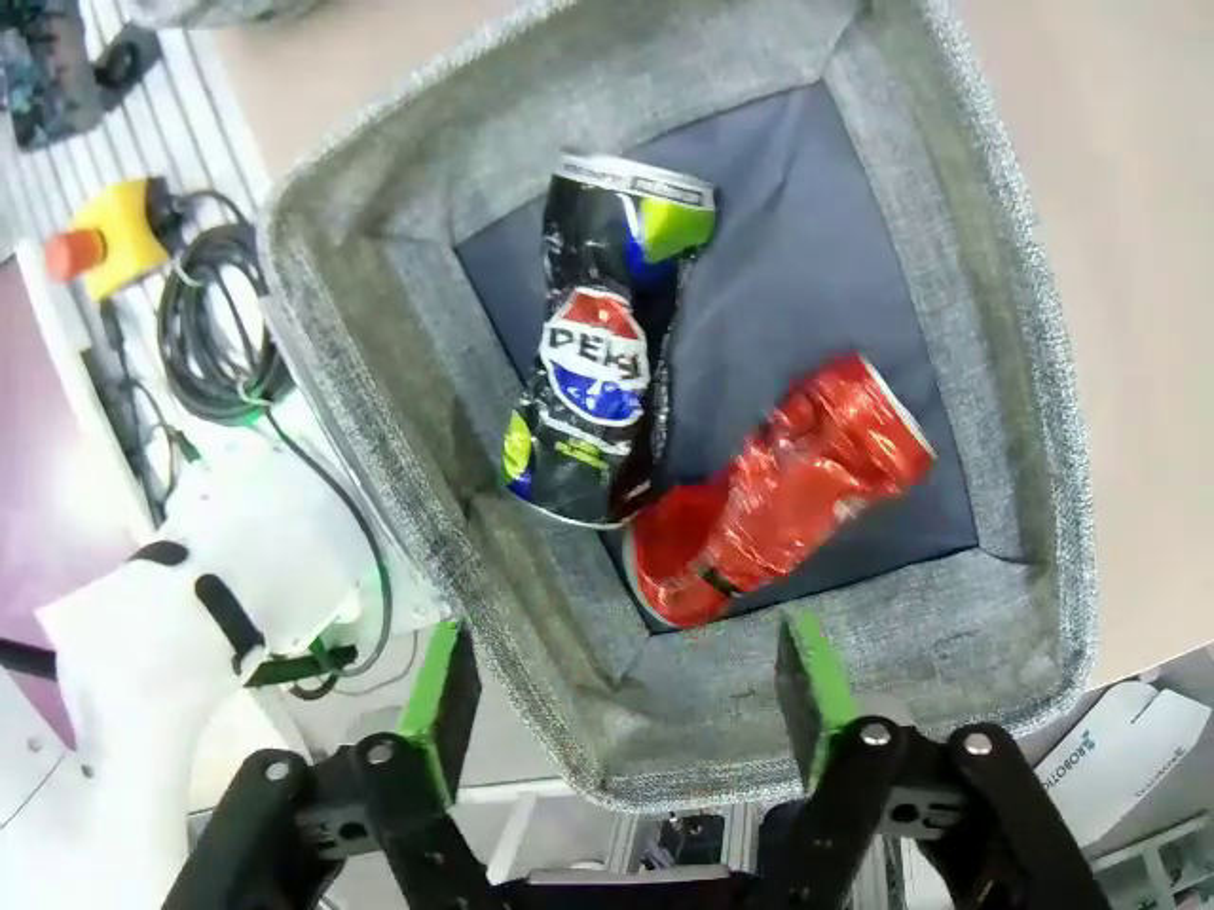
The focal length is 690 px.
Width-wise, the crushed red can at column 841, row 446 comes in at 0.045 m.
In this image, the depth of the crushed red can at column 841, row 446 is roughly 0.226 m.
